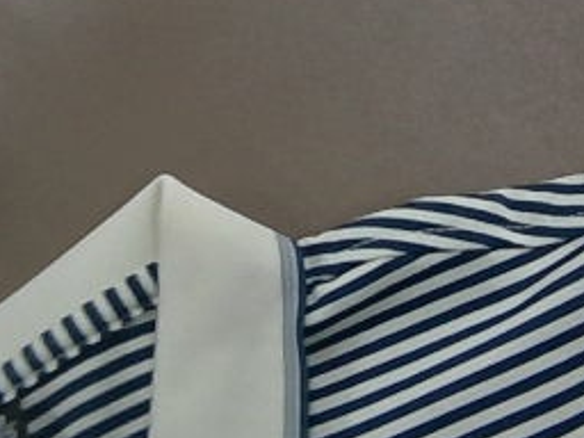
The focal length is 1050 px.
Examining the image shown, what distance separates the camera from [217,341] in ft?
0.91

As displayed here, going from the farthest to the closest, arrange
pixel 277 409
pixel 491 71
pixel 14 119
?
pixel 14 119, pixel 491 71, pixel 277 409

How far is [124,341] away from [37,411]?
0.03 meters

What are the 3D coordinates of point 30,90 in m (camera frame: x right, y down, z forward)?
(-0.081, -0.040, 0.323)

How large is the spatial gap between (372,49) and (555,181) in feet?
0.21

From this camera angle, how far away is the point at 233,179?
0.992ft

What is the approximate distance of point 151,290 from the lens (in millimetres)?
286

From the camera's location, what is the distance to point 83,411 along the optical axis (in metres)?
0.28

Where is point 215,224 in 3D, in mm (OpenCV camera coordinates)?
(-21, 1, 284)

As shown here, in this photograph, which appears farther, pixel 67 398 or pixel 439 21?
pixel 439 21

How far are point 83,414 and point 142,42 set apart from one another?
4.48 inches

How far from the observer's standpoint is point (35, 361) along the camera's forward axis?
28.4 centimetres

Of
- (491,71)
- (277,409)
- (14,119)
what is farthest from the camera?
(14,119)

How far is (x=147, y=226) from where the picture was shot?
11.40 inches

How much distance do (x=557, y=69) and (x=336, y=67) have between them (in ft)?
0.20

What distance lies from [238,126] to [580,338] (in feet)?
0.36

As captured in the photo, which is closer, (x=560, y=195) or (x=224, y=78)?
(x=560, y=195)

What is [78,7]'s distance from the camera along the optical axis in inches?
12.96

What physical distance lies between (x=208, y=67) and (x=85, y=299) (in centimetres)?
7.9

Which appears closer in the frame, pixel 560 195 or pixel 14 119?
pixel 560 195

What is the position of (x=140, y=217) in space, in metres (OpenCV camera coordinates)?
(-0.042, 0.000, 0.291)

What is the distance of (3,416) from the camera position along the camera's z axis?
0.924 ft

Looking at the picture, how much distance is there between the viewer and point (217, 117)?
30.9cm
